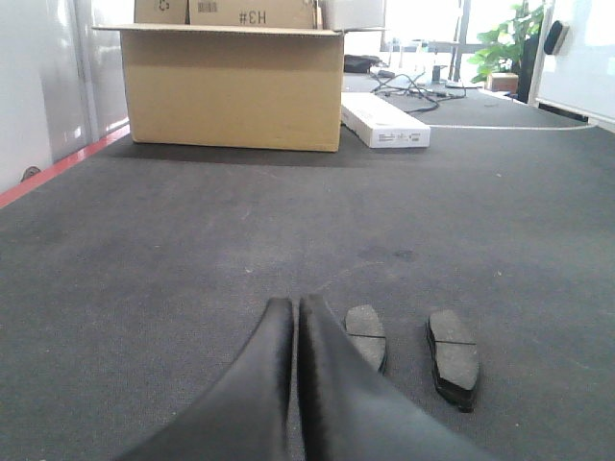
**Question:** delta depth the point at (20, 240) vs the point at (244, 408)? Use inches.
**Answer:** 19.8 inches

**Question:** What's the depth of the point at (443, 375) in this frame? Use inches.
**Answer:** 14.0 inches

**Question:** depth from camera for the point at (88, 71)
Use inches.
**Answer:** 42.4 inches

**Question:** Tell which is farther away: the point at (426, 429) or the point at (489, 131).
**Answer:** the point at (489, 131)

**Question:** Is distance camera to the point at (382, 198) smaller than 20 inches? Write 1 for yes and 0 for no.
**Answer:** 0

**Question:** How far would I have to move to get from the point at (489, 131) to the point at (244, 408) in a straight line? Use inches.
**Answer:** 53.5 inches

